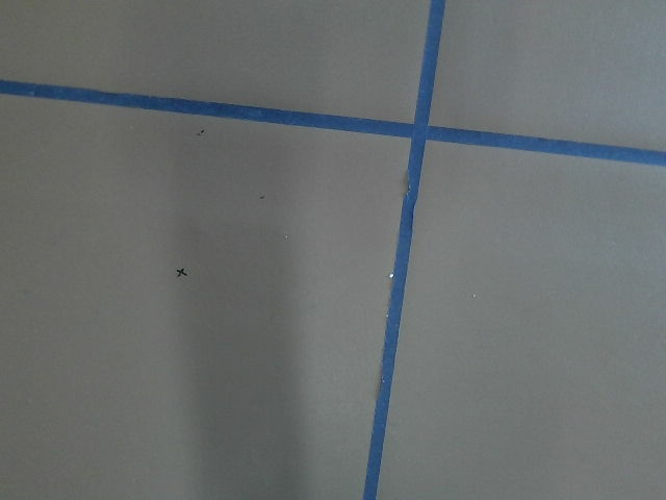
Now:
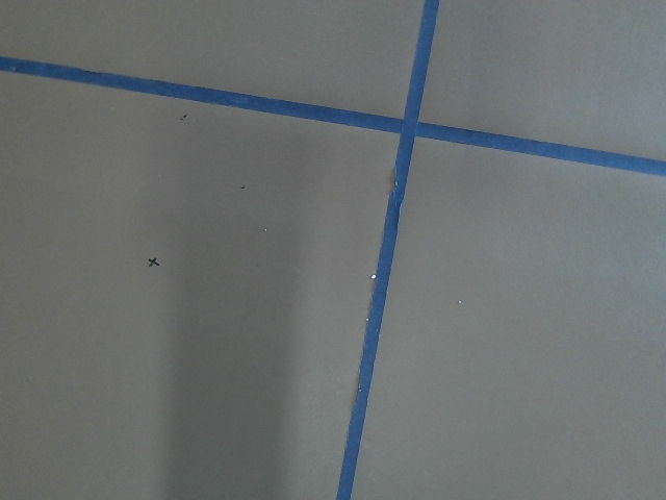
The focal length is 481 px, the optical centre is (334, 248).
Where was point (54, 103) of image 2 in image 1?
[75, 125]
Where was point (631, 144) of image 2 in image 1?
[634, 137]
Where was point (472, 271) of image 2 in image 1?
[485, 266]
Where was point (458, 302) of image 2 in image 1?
[472, 296]
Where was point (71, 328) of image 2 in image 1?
[109, 338]
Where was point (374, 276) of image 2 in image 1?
[391, 275]
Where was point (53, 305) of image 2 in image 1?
[90, 317]
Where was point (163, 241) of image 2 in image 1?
[190, 252]
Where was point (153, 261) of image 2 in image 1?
[181, 272]
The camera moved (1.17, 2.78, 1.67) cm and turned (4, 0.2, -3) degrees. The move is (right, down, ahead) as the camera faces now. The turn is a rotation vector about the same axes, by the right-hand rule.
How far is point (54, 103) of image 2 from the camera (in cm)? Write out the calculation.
Match in image 1: (75, 125)
Lens distortion: small
Corrected for the turn = (75, 125) rotated by (-4, -0.2, 3) degrees = (83, 147)
Parallax in y = 147 − 103 = 44 px
Pixels from centre = 147 − 248 = -101 px
Depth = (focal length × move down − pixels from centre × move ahead) ÷ parallax = (481 × 2.78 − (-101) × 1.67) ÷ 44 = (1337.18 − (-168.67)) ÷ 44 = 1505.85 ÷ 44 = 34.2 cm
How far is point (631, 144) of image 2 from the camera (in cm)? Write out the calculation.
Match in image 1: (634, 137)
Lens distortion: small
Corrected for the turn = (634, 137) rotated by (-4, -0.2, 3) degrees = (632, 188)
Parallax in y = 188 − 144 = 44 px
Pixels from centre = 188 − 248 = -60 px
Depth = (focal length × move down − pixels from centre × move ahead) ÷ parallax = (481 × 2.78 − (-60) × 1.67) ÷ 44 = (1337.18 − (-100.2)) ÷ 44 = 1437.38 ÷ 44 = 32.7 cm
